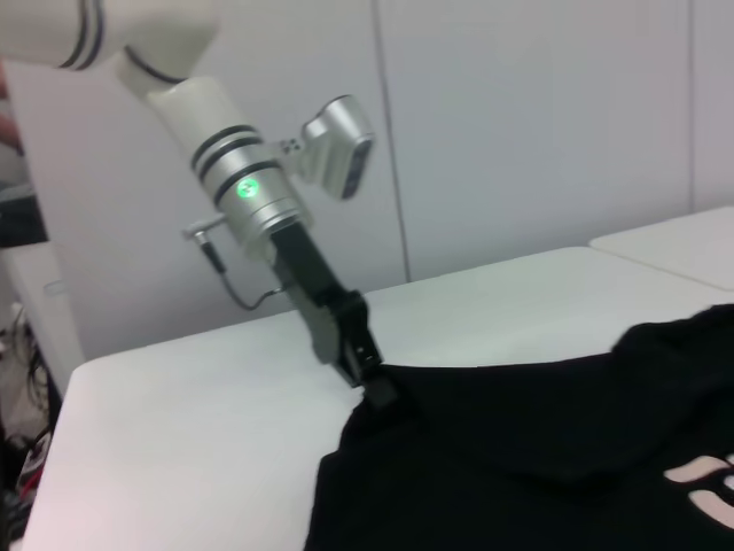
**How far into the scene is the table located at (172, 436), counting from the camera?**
54.4 cm or so.

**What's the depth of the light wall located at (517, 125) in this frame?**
About 85.4 cm from the camera.

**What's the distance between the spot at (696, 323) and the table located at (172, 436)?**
Roughly 42.3 cm.

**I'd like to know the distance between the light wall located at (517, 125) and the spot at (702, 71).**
The distance is about 25.0 cm.

